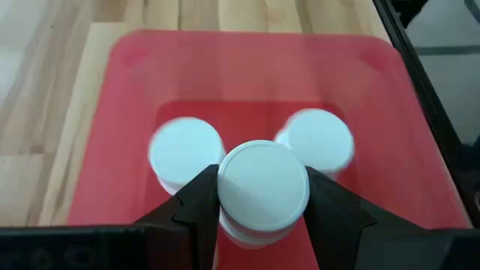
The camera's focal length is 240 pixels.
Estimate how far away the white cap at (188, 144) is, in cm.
11.5
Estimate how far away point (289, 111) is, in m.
0.216
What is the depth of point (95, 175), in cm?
12.7
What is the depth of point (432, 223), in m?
0.131
